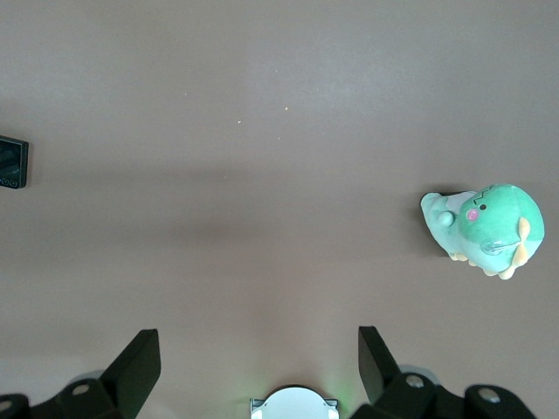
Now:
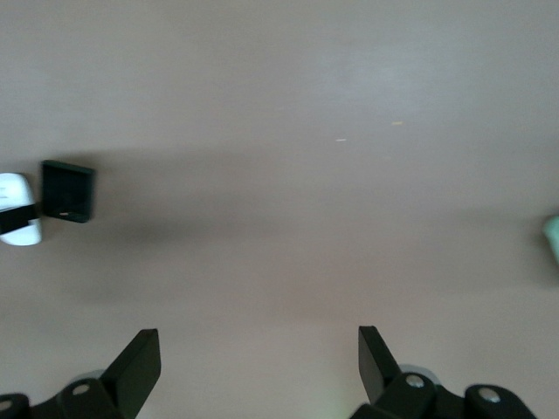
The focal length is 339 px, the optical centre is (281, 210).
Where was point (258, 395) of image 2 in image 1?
[178, 351]
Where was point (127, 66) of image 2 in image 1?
[53, 53]
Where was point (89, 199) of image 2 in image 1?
[22, 168]
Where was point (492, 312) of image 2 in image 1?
[380, 277]
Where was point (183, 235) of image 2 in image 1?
[107, 202]
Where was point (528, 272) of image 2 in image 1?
[409, 242]
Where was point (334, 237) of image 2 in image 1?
[238, 207]
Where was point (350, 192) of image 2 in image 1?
[249, 167]
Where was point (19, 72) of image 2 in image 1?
out of view
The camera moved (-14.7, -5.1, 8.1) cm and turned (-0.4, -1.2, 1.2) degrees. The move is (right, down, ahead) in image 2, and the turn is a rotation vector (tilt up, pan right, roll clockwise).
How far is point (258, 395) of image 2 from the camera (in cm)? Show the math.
In image 1: (178, 351)
Lens distortion: small
Without the rotation = (178, 351) rotated by (0.4, 1.2, -1.2) degrees = (189, 349)
Parallax in x = 189 - 258 = -69 px
Pixels from centre = 189 - 281 = -92 px
Depth = (focal length * move right - pixels from centre * move ahead) / parallax = (339 * (-14.7) - (-92) * 8.1) / (-69) = (-4983.3 - (-745.2)) / (-69) = -4238.1 / (-69) = 61.4 cm
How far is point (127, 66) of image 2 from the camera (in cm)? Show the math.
In image 1: (53, 53)
Lens distortion: small
Without the rotation = (53, 53) rotated by (0.4, 1.2, -1.2) degrees = (59, 57)
Parallax in x = 59 - 127 = -68 px
Pixels from centre = 59 - 281 = -222 px
Depth = (focal length * move right - pixels from centre * move ahead) / parallax = (339 * (-14.7) - (-222) * 8.1) / (-68) = (-4983.3 - (-1798.2)) / (-68) = -3185.1 / (-68) = 46.8 cm
